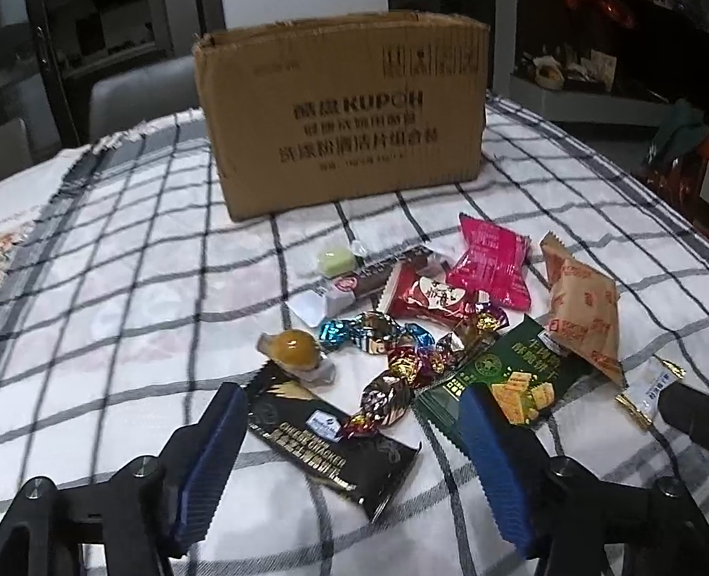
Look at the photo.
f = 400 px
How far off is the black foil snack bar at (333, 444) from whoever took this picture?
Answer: The black foil snack bar at (333, 444) sits about 16.9 cm away.
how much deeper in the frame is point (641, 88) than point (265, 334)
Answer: Around 190.4 cm, I think.
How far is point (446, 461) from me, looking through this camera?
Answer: About 16.7 cm from the camera.
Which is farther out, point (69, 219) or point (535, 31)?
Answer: It's point (535, 31).
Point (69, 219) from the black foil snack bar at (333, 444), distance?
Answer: That's roughly 41.7 cm.
